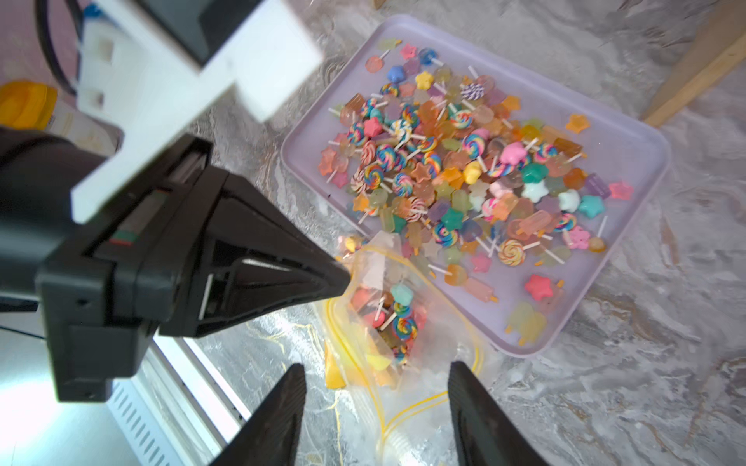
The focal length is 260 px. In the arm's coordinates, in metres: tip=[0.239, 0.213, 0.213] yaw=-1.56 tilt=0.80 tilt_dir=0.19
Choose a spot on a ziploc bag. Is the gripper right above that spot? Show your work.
Ziploc bag: at (394, 372)
Spot straight below the gripper: (406, 343)
Offset right in the image ~ -0.010 m
Offset up in the image ~ -0.023 m
Image right, in the arm's axes = (cos(yaw), sin(yaw)) = (cos(-1.56), sin(-1.56)) = (0.011, -1.000)
Image up, in the arm's axes = (-sin(yaw), cos(yaw)) = (1.000, 0.011)
Move = offset right * image right + offset up * image up = -0.010 * (0.011, -1.000) + (-0.023) * (1.000, 0.011) = (-0.023, 0.010) m
Target = tip + move = (0.239, 0.213) + (-0.023, 0.010) = (0.216, 0.223) m
Distance to move = sqrt((-0.023)**2 + 0.010**2) = 0.025 m
Lined up (within 0.02 m)? 0.025 >= 0.02, so no
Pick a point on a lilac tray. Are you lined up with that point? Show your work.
Lilac tray: at (628, 149)
Spot straight below the gripper: (406, 343)
Offset right in the image ~ 0.244 m
Offset up in the image ~ 0.185 m
Image right, in the arm's axes = (cos(yaw), sin(yaw)) = (cos(-1.56), sin(-1.56)) = (0.011, -1.000)
Image up, in the arm's axes = (-sin(yaw), cos(yaw)) = (1.000, 0.011)
Move = offset right * image right + offset up * image up = 0.244 * (0.011, -1.000) + 0.185 * (1.000, 0.011) = (0.188, -0.242) m
Target = tip + move = (0.239, 0.213) + (0.188, -0.242) = (0.427, -0.029) m
Distance to move = sqrt(0.188**2 + (-0.242)**2) = 0.306 m
Lined up (within 0.02 m)? 0.306 >= 0.02, so no
